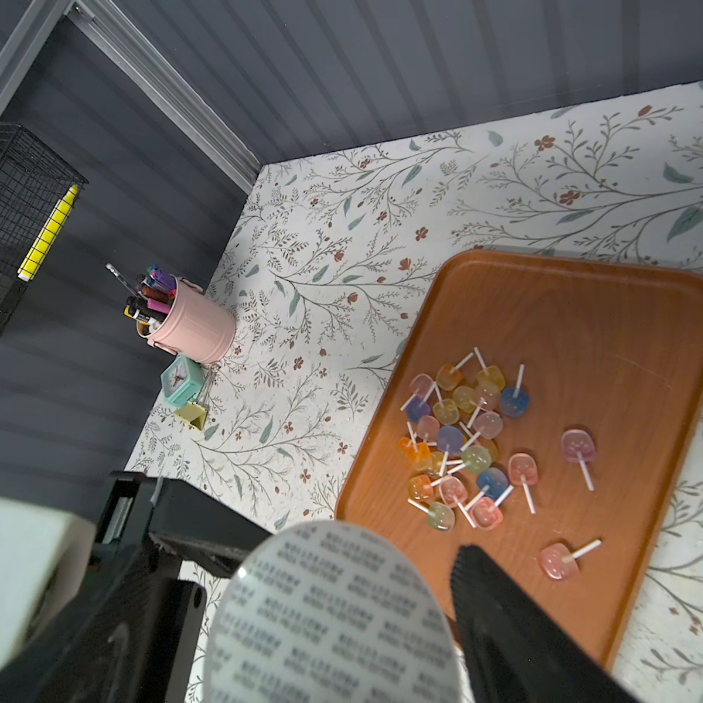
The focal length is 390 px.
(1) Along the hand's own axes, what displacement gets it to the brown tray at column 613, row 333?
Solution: right 23.9 cm, down 4.1 cm, forward 21.8 cm
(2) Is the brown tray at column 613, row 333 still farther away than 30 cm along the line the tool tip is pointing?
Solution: nope
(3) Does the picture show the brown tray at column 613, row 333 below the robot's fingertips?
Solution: nope
